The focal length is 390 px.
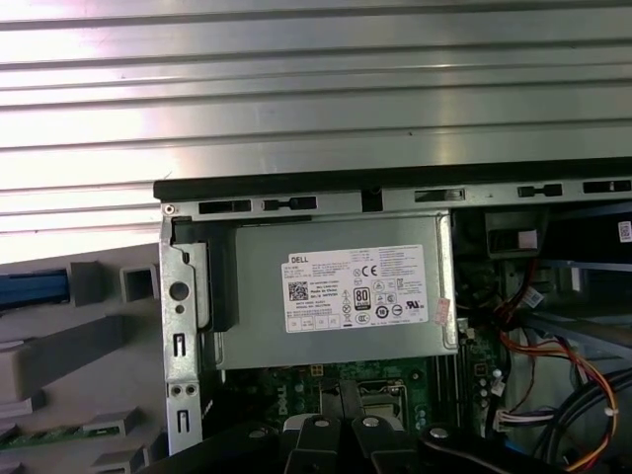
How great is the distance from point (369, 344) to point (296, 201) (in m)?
0.09

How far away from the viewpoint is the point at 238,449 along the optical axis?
0.303ft

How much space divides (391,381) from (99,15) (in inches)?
17.41

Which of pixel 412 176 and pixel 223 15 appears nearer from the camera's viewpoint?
pixel 412 176

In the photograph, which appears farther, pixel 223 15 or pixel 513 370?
pixel 223 15

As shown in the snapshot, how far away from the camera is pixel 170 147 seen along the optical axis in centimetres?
37.0

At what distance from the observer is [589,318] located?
31.1 cm

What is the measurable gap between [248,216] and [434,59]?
0.28 meters

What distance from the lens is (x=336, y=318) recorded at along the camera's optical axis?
0.21 m

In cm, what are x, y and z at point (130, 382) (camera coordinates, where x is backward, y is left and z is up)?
(-35.8, 17.1, -13.0)

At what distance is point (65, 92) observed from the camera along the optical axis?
14.55 inches

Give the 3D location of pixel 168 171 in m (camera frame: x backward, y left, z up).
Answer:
(-0.370, 0.140, 0.067)

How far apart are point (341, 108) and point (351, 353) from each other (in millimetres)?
250

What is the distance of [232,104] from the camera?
37.3cm

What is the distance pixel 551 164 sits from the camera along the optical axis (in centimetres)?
20.4

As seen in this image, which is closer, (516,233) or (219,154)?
(516,233)

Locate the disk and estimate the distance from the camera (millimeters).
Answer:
(32,288), 283 millimeters

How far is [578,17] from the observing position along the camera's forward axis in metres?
0.38
